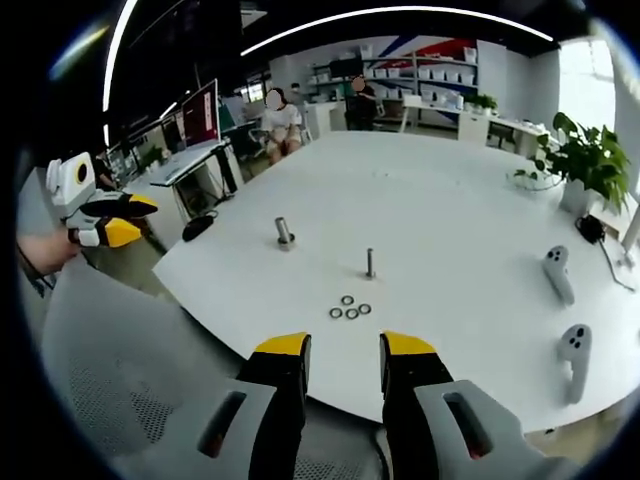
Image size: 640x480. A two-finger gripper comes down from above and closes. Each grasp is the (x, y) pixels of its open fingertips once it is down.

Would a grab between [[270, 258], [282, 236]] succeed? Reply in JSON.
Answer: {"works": false, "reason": "finger_hits_object"}

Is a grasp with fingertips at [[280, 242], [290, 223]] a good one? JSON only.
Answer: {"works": true}

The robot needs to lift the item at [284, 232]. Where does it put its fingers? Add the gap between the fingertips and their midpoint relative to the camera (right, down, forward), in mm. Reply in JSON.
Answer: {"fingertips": [[273, 236], [292, 227]], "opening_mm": 40, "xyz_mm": [-103, -17, 396]}

